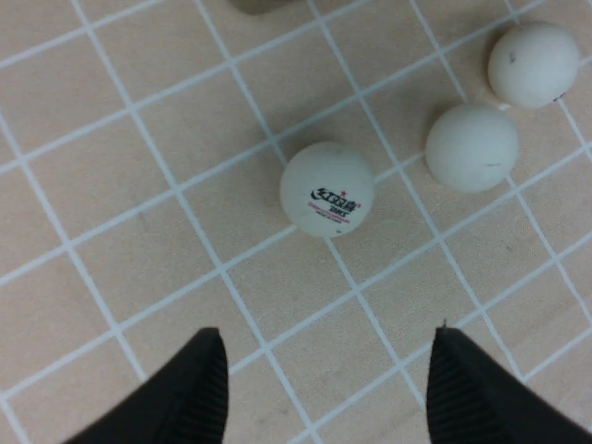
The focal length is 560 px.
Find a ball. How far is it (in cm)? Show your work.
Position in the image: (328, 174)
Edge pixels: (327, 142), (327, 237)
Size in the image = 237 − 142 = 95 px
Real size ≈ 3.7 cm
Depth = focal length × real size / size in the image = 560 × 3.7 / 95 = 21.8 cm
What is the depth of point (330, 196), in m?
0.210
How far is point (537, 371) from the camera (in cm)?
25.8
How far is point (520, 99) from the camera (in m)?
0.255
